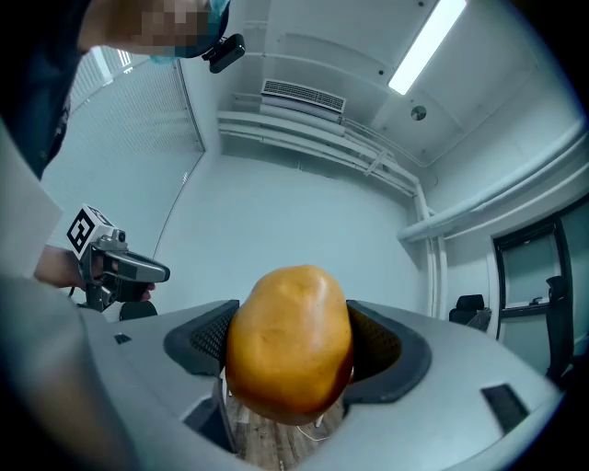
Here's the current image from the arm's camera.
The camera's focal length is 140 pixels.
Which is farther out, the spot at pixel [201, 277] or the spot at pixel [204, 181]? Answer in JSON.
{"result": "spot at pixel [204, 181]"}
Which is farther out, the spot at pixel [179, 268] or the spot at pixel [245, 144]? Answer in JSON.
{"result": "spot at pixel [245, 144]"}
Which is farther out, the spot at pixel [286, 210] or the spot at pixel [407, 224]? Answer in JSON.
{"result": "spot at pixel [407, 224]"}
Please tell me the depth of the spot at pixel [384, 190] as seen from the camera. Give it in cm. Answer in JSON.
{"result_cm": 213}
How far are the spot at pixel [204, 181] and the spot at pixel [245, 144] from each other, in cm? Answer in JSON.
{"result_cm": 86}
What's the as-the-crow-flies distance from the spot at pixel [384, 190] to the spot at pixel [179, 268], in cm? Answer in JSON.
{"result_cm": 311}
